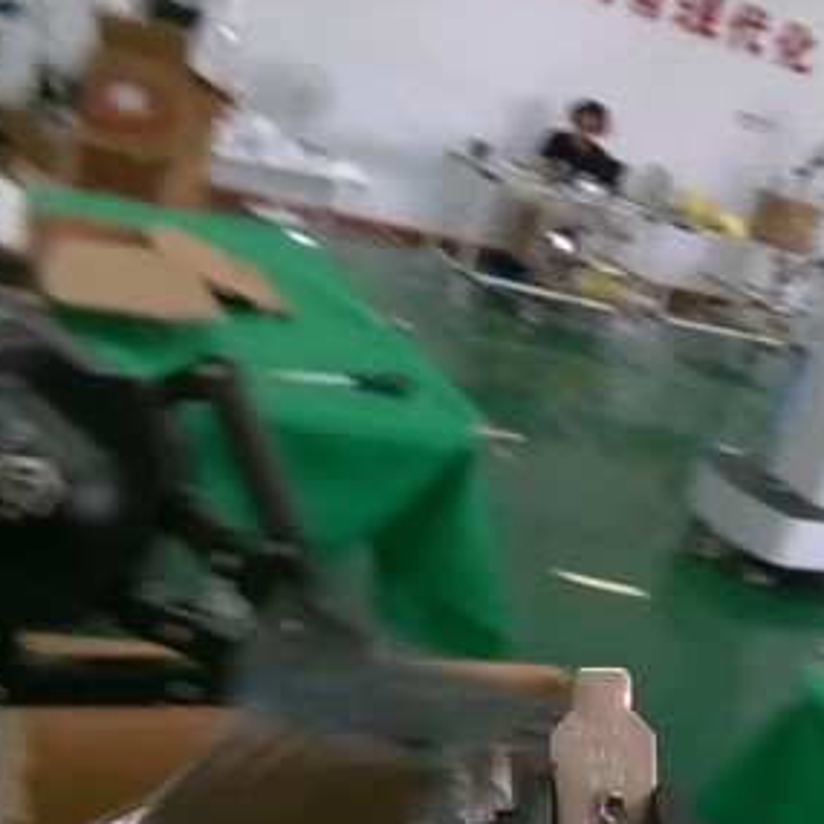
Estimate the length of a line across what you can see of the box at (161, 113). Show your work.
Real size: about 39.7 cm
Opposite edges: (81, 100), (215, 122)
Size in the image = sqrt((215 - 81)^2 + (122 - 100)^2) = 136 px
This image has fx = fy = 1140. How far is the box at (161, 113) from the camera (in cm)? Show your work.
Distance from the camera = focal length * real size / size in the image = 1140 * 39.7 / 136 = 332.8 cm
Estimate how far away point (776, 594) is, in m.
3.271
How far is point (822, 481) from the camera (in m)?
3.290
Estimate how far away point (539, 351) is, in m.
5.166
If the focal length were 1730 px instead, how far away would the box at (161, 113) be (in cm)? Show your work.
Distance from the camera = focal length * real size / size in the image = 1730 * 39.7 / 136 = 505.0 cm
